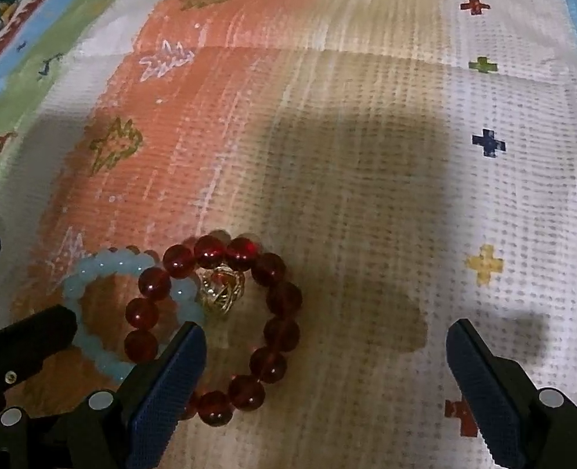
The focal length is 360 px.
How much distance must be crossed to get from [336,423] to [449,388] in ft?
0.140

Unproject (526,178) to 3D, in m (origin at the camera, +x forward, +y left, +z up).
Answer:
(0.132, -0.105, 0.025)

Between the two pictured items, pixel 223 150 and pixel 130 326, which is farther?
pixel 223 150

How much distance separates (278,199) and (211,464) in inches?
4.41

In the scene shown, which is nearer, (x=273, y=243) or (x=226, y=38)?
(x=273, y=243)

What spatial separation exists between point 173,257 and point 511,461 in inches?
5.19

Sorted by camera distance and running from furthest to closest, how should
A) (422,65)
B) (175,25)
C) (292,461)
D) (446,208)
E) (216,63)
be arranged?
(175,25) → (216,63) → (422,65) → (446,208) → (292,461)

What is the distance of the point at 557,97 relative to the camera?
142 millimetres

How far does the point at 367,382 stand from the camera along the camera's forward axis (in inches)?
4.65

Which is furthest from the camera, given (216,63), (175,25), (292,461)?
(175,25)

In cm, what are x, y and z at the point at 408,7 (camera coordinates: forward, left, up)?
(18.6, -7.2, 14.6)

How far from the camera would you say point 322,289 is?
0.134m

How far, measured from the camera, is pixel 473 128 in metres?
0.146

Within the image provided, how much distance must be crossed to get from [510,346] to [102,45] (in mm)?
327

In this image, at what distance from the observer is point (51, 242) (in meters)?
0.167

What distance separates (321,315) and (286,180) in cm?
6.0

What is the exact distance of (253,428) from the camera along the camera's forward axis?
119 mm

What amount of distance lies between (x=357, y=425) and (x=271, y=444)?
0.032 meters

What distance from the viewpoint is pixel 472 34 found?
0.169 meters

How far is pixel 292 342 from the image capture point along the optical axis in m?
0.126

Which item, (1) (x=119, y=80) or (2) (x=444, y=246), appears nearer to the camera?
(2) (x=444, y=246)

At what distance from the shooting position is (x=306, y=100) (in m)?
0.168

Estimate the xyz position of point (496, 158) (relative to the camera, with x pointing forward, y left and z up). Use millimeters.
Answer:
(138, -92, 35)
